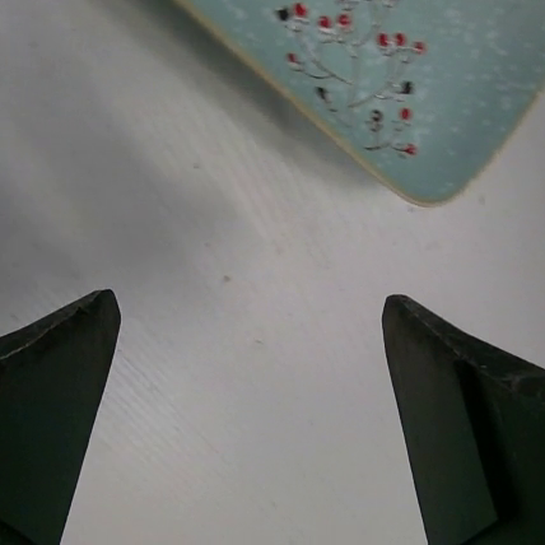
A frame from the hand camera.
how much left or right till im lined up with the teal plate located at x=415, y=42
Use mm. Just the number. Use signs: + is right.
65
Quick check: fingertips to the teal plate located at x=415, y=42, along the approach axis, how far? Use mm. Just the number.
107
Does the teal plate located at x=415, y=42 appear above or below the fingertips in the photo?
above
